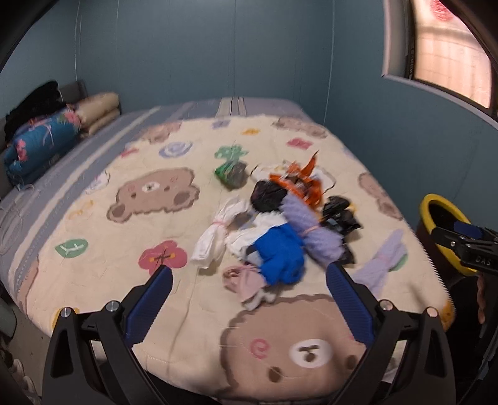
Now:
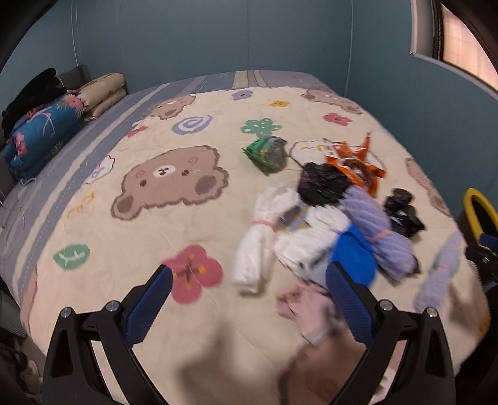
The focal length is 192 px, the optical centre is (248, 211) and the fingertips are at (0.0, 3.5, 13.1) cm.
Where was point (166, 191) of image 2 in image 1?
[151, 202]
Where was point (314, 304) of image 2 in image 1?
[249, 279]
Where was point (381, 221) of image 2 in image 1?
[310, 220]
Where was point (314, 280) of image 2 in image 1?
[250, 261]
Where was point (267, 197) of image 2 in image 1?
[223, 206]
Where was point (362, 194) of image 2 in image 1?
[295, 200]
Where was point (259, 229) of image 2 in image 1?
[214, 227]
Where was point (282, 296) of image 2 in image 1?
[227, 273]
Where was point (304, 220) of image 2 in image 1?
[252, 222]
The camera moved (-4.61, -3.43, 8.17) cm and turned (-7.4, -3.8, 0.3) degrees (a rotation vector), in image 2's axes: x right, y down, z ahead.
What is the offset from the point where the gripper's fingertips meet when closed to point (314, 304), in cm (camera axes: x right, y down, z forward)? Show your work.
In image 1: (249, 279)
Lens distortion: too large to triangulate
Estimated depth ≈ 16.3 cm
Right of the camera ≈ 6.4 cm
Down from the camera ≈ 9.0 cm
From the fingertips = (right, down, depth) − fingertips = (6.4, 9.0, 16.3) − (0.0, 3.5, 13.1) = (6.4, 5.5, 3.2) cm
Would the fingertips close on that exact spot? no
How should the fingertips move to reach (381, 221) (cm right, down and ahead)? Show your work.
In image 1: (310, 220)
Lens distortion: too large to triangulate
Estimated depth ≈ 18.3 cm
Right of the camera ≈ 15.4 cm
Down from the camera ≈ 1.1 cm
From the fingertips = (right, down, depth) − fingertips = (15.4, 1.1, 18.3) − (0.0, 3.5, 13.1) = (15.4, -2.4, 5.2) cm
Would the fingertips close on that exact spot? no
